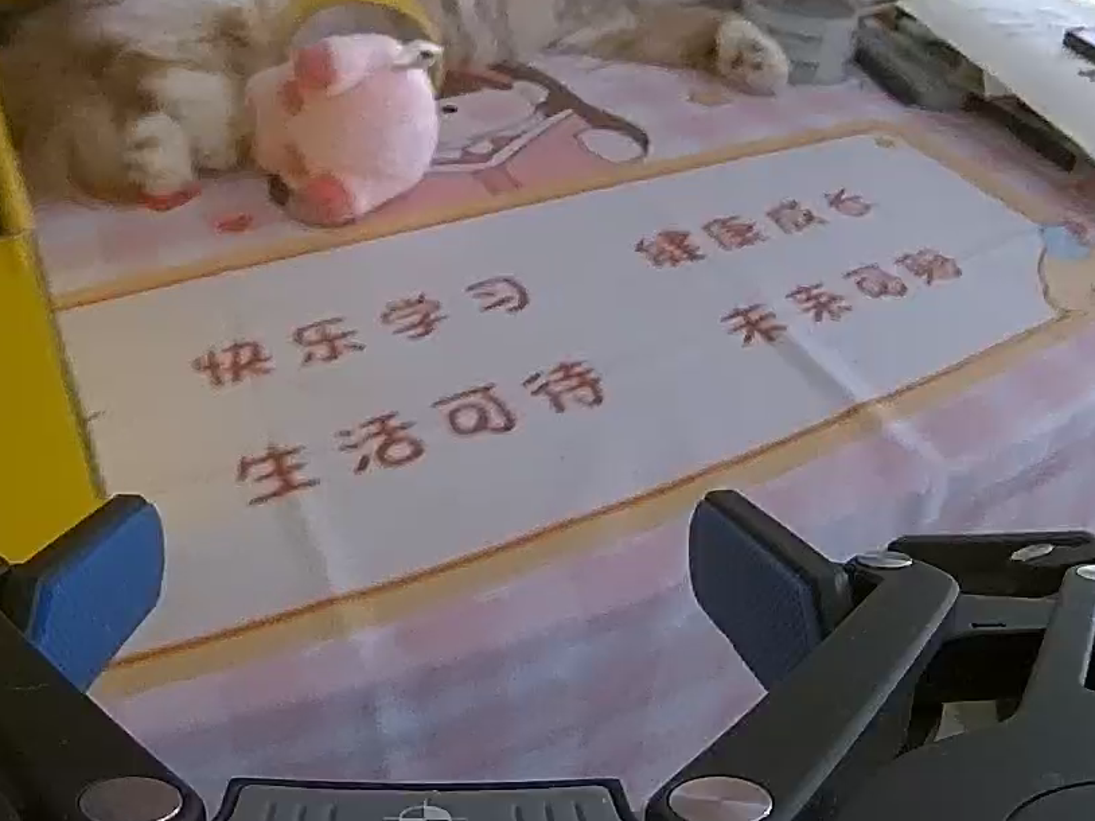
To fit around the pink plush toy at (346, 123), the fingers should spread 0.088 m.
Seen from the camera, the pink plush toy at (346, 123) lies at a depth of 0.445 m.
